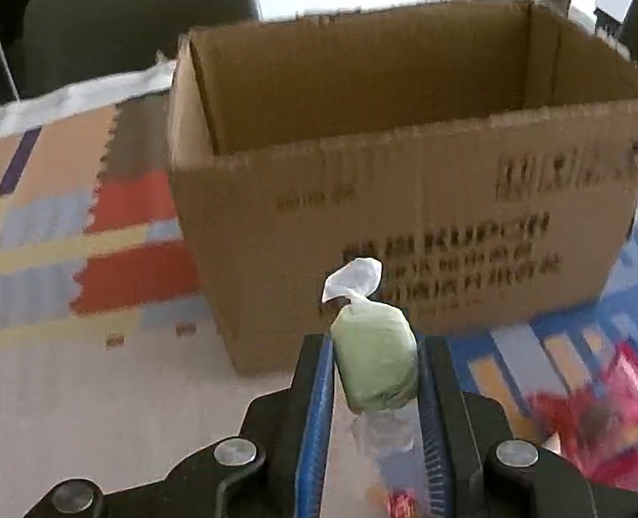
Find the real distance, not the image one, between the spot at column 476, row 172 and the spot at column 280, row 462.
A. 49.4 cm
B. 16.8 cm
C. 24.1 cm
D. 34.5 cm
=> B. 16.8 cm
Identify the one closer to the camera: the spot at column 140, row 178 or the spot at column 614, row 503.
A. the spot at column 140, row 178
B. the spot at column 614, row 503
=> B. the spot at column 614, row 503
How far away does the spot at column 553, row 313 sit from the point where this was shot?
A. 31.1 cm
B. 20.5 cm
=> A. 31.1 cm
For this image, is the spot at column 476, row 172 less than 10 cm away from the camera?
A. No
B. Yes
=> A. No
What's the depth to the spot at column 280, row 462?
A. 14.1 cm
B. 7.9 cm
=> B. 7.9 cm
